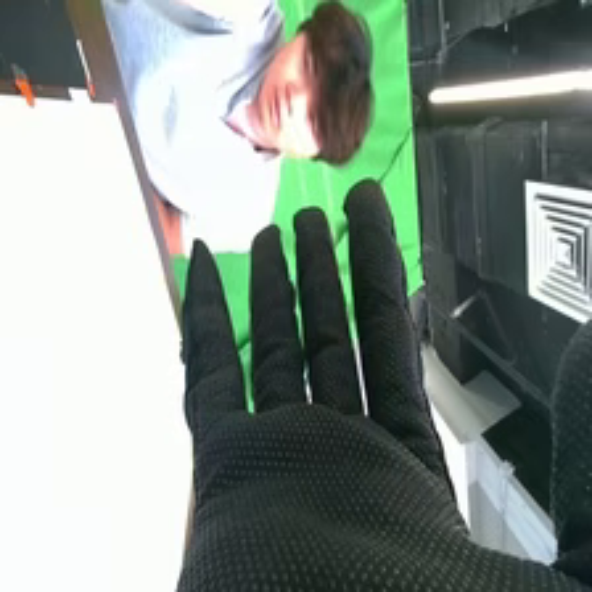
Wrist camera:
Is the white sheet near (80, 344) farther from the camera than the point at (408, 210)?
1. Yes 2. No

2

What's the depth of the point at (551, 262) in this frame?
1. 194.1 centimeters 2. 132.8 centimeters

1

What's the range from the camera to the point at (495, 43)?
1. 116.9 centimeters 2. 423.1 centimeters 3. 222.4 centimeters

3

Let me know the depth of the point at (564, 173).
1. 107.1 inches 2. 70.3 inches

2

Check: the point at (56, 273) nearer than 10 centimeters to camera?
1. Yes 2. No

2

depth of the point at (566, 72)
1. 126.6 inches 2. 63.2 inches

2

